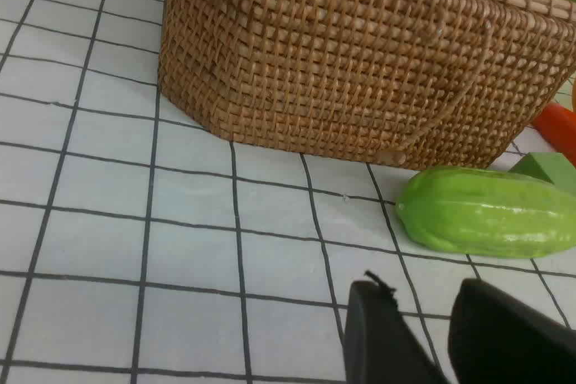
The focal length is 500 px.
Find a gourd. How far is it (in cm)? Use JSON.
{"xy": [489, 212], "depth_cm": 26.8}
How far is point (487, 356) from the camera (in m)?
0.10
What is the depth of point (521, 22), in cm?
25.8
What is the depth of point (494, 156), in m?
0.33
